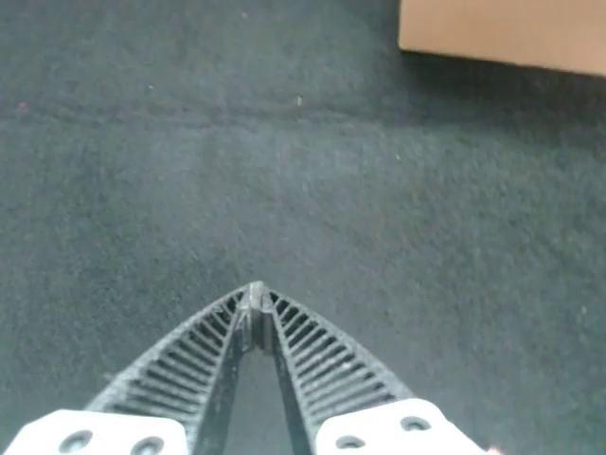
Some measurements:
From where this photo was taken, how far away is the spot at pixel (291, 179) in metres? No need to be exact. Just the number. -> 0.17
Can you tell if the spot at pixel (446, 266) is closer to the camera than the spot at pixel (327, 114)? -> Yes
what is distance of the spot at pixel (130, 358) to the camera
Use metres. No need to be exact. Just the number. -> 0.16
